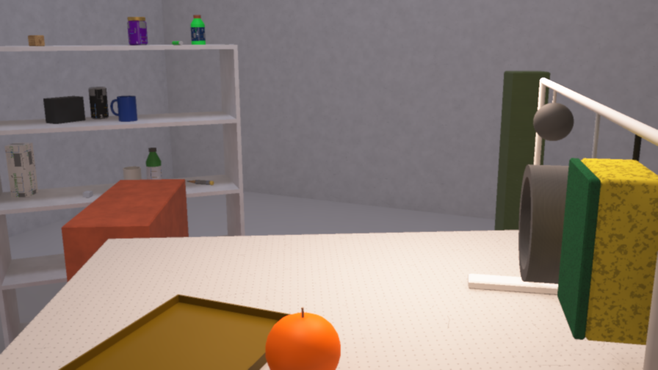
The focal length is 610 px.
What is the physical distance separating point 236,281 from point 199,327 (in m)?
0.150

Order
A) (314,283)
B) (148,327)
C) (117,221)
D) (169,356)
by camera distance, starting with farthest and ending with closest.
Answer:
(117,221) > (314,283) > (148,327) > (169,356)

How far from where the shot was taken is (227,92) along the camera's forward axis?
251.1cm

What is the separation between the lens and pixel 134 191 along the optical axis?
2092mm

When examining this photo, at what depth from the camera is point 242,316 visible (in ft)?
2.494

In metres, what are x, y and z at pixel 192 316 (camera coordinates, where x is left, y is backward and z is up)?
(0.170, -0.761, -0.163)

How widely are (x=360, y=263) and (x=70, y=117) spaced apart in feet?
5.729

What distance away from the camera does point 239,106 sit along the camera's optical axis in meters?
2.376

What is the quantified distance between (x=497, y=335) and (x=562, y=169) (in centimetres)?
30.0

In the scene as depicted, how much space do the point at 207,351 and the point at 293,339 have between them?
0.465 ft

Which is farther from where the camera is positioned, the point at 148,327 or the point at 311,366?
the point at 148,327

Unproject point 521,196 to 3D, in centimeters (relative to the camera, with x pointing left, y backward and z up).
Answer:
(-16.9, -53.5, -1.0)

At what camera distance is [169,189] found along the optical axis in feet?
6.957

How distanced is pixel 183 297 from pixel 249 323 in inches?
4.33

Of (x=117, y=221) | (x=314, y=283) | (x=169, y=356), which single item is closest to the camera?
(x=169, y=356)

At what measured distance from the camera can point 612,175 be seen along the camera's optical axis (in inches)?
12.94

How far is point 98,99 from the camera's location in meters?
2.377

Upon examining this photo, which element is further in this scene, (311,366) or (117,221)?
(117,221)

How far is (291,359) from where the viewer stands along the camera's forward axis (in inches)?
22.70

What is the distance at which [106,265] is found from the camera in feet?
3.092

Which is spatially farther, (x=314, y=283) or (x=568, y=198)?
(x=314, y=283)

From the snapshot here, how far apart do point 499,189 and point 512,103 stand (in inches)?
12.06

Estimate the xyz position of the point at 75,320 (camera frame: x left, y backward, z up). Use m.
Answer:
(0.314, -0.757, -0.168)
